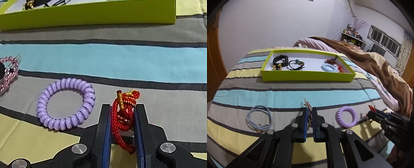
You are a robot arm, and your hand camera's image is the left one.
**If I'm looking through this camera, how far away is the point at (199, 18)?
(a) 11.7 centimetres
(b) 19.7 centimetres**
b

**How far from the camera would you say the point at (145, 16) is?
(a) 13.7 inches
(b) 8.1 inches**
b

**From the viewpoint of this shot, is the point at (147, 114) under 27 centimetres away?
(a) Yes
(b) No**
a

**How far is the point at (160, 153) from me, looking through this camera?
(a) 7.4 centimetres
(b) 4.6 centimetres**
a

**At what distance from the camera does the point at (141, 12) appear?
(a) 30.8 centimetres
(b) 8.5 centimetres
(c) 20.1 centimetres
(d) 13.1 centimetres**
c

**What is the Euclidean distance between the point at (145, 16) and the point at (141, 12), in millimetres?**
7 millimetres

